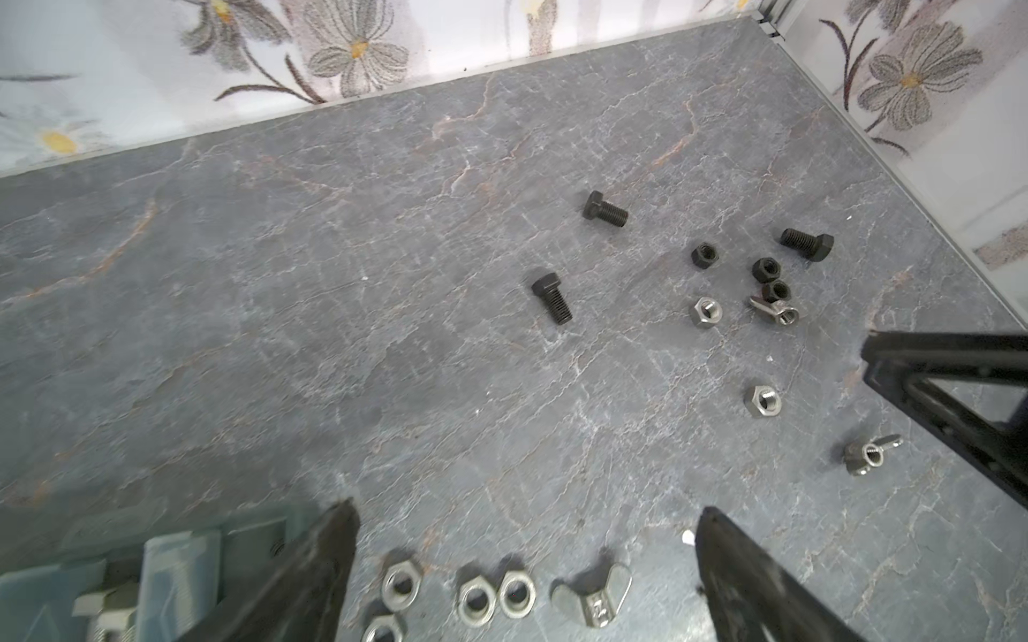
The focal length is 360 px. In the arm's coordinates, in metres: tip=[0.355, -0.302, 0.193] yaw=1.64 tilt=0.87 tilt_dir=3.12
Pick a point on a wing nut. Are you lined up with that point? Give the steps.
Wing nut: pixel (592, 601)
Where the gripper would land, going straight down: (494, 495)
Gap right in the image ≈ 0.065 m
Gap up in the image ≈ -0.060 m
Image right, in the arm's axes = (cos(yaw), sin(yaw)) = (cos(1.64), sin(1.64)) = (-0.069, 0.998)
Image up, in the arm's axes = (-sin(yaw), cos(yaw)) = (-0.998, -0.069)
Move = gap right * image right + gap up * image up = 0.065 * (-0.069, 0.998) + (-0.060) * (-0.998, -0.069) = (0.055, 0.069) m
Target = tip + move = (0.355, -0.302) + (0.055, 0.069) = (0.410, -0.233) m
Distance to move = sqrt(0.055^2 + 0.069^2) = 0.088 m
Lined up (within 0.02 m)? 0.088 >= 0.02, so no
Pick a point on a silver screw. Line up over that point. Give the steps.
Silver screw: pixel (123, 619)
Where the gripper would land, going straight down: (494, 495)
Gap right in the image ≈ -0.197 m
Gap up in the image ≈ -0.053 m
Image right, in the arm's axes = (cos(yaw), sin(yaw)) = (cos(1.64), sin(1.64)) = (-0.069, 0.998)
Image up, in the arm's axes = (-sin(yaw), cos(yaw)) = (-0.998, -0.069)
Move = gap right * image right + gap up * image up = -0.197 * (-0.069, 0.998) + (-0.053) * (-0.998, -0.069) = (0.066, -0.193) m
Target = tip + move = (0.355, -0.302) + (0.066, -0.193) = (0.421, -0.495) m
Distance to move = sqrt(0.066^2 + (-0.193)^2) = 0.204 m
Lined up before the move (within 0.02 m)? 0.204 >= 0.02, so no
